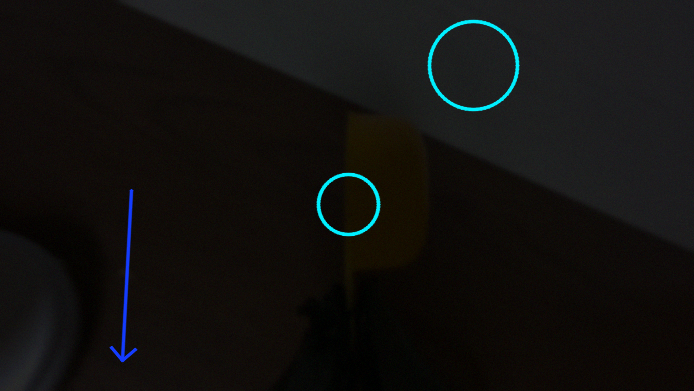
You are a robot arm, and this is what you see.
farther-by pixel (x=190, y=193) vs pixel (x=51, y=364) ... 0.099 meters
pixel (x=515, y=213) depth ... 0.414 meters
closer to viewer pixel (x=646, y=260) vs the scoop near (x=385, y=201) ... the scoop near (x=385, y=201)
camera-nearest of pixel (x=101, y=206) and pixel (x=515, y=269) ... pixel (x=101, y=206)
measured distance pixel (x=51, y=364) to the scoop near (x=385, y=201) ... 0.246 meters
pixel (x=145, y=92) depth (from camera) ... 0.345 meters
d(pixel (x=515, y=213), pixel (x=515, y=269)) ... 0.071 meters
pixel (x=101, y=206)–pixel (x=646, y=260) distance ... 0.611 meters
